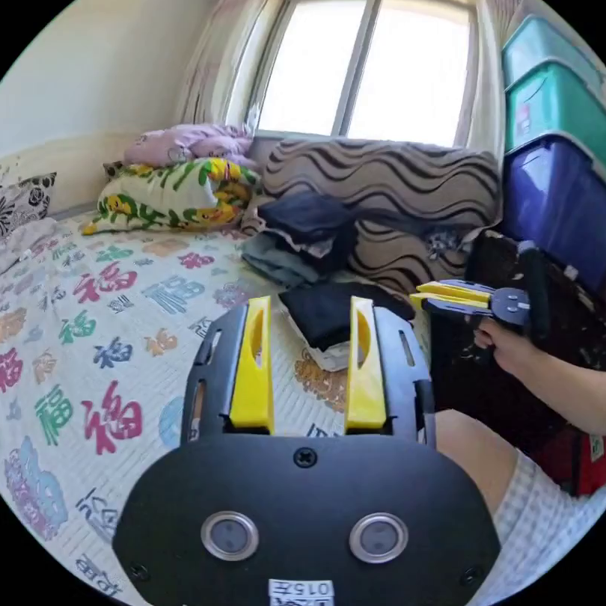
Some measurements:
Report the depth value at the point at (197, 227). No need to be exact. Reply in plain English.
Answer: Depth: 95cm.
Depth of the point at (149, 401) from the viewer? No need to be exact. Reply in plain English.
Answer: I'd say 28cm.
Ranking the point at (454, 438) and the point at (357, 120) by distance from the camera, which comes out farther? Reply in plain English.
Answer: The point at (357, 120) lies farther out.
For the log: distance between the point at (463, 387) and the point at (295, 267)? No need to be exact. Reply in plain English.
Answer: That's roughly 63cm.
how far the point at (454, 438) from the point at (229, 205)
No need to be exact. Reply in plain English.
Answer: Estimated: 126cm.
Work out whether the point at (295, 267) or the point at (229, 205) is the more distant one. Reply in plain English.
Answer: The farther one is the point at (229, 205).
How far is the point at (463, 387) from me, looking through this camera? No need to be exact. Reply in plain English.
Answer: Its depth is about 47cm.
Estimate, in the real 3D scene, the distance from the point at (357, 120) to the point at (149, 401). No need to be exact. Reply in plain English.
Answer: Roughly 167cm.
